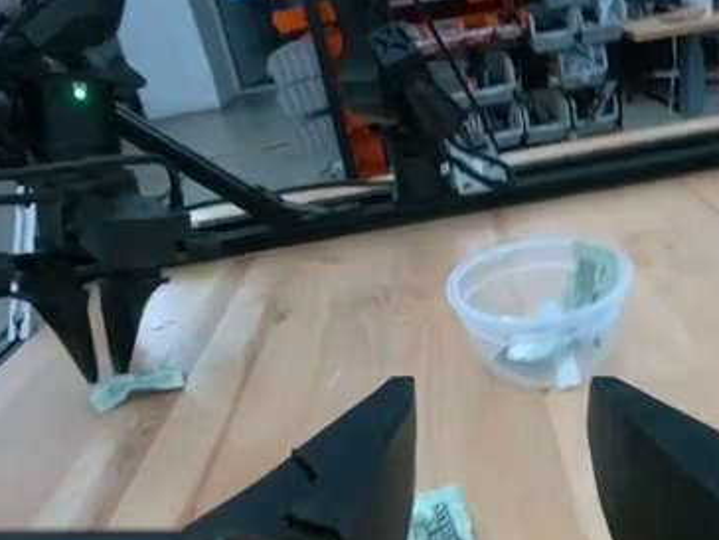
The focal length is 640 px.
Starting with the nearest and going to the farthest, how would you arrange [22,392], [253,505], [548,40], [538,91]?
[253,505], [22,392], [548,40], [538,91]

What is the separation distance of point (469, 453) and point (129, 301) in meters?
0.28

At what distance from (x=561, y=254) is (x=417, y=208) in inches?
9.86

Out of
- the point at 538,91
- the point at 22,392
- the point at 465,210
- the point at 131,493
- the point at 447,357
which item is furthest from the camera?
the point at 538,91

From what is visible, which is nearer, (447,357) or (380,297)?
(447,357)

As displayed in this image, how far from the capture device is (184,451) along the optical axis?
1.255 feet

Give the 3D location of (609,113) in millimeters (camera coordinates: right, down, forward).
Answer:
(910, -568, 2272)

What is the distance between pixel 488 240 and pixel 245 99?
5302 mm

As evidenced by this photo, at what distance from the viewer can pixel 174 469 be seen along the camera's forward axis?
0.37 metres

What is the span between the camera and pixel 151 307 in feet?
1.95

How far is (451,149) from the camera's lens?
63.3 cm

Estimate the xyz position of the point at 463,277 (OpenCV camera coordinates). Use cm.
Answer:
(6.3, 0.5, 38.4)

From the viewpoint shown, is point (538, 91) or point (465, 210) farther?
point (538, 91)

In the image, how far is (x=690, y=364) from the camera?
340 millimetres

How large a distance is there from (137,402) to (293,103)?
2428 millimetres

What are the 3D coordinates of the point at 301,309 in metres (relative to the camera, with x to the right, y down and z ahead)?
(-0.044, 0.032, 0.520)

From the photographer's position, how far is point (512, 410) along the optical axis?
0.34 meters

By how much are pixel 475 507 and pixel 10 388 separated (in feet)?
1.26

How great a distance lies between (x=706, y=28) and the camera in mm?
1998

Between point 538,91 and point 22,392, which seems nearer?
point 22,392

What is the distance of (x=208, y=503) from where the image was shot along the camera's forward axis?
1.107 feet

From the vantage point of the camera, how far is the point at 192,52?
5.32 meters

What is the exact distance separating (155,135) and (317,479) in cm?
60.2
